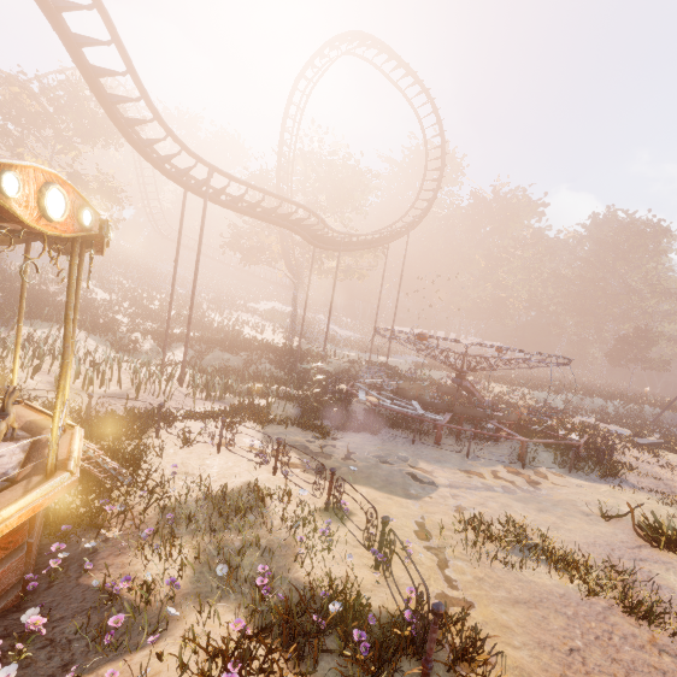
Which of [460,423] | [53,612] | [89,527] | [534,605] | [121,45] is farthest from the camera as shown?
[460,423]

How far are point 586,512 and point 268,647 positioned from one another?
9.79 meters

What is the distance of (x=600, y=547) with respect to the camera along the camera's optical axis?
8.54 metres

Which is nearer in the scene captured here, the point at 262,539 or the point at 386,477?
the point at 262,539

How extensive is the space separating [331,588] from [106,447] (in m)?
7.27

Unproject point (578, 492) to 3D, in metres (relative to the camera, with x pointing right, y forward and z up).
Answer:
(7.53, 12.02, -4.84)

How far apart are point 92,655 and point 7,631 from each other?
3.46ft

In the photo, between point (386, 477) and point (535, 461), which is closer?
point (386, 477)

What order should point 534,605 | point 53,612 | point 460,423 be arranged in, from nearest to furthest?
point 53,612, point 534,605, point 460,423

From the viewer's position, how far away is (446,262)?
252 ft

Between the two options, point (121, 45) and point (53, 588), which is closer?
point (53, 588)

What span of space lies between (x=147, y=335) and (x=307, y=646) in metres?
23.9

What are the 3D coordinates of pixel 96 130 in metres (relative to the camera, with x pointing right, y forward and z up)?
(-18.24, 29.40, 15.63)

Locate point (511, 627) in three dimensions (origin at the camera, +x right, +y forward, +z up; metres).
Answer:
(2.59, 5.67, -4.33)

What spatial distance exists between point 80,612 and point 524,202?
90810 mm

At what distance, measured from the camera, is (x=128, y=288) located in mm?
39536

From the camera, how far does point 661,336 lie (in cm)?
4952

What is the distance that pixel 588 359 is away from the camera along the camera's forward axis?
2787 inches

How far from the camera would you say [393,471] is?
11.4 metres

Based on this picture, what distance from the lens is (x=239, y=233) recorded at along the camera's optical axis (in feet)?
131

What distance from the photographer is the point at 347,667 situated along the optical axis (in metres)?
4.52

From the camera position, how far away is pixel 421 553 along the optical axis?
272 inches

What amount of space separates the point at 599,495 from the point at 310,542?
399 inches
